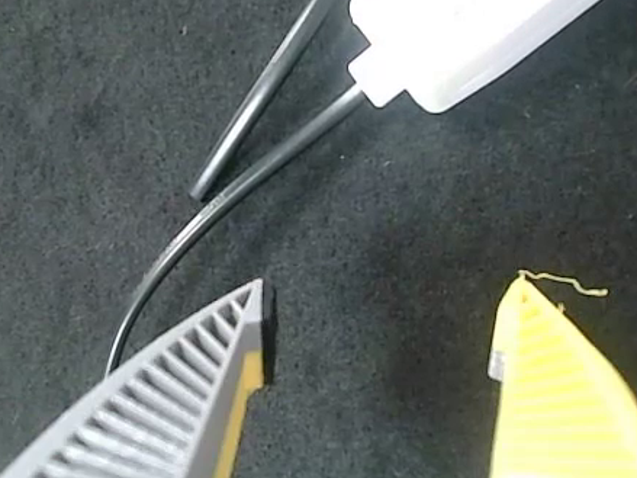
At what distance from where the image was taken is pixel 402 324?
5.54 inches

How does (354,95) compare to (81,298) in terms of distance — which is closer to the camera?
(354,95)

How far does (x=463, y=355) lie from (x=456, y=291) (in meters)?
0.013

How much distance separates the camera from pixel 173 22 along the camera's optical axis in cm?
16.9

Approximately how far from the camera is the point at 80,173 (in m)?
0.176

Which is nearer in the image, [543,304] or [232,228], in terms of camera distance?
[543,304]

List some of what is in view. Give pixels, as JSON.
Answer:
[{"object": "loose cable", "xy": [269, 87]}]

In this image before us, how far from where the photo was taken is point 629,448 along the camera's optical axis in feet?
0.281

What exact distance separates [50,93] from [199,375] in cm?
11.7

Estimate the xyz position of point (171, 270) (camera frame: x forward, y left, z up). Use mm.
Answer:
(163, 36, -8)

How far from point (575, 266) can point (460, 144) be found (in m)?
0.034

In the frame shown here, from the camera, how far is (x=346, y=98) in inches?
5.76

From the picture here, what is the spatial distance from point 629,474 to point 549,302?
0.040 meters

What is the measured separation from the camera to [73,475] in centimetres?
8.4

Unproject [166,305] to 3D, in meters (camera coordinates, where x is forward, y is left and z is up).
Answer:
(0.163, 0.038, -0.016)

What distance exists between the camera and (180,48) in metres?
0.168

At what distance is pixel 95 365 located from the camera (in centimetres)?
16.9

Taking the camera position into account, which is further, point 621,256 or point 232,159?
point 232,159
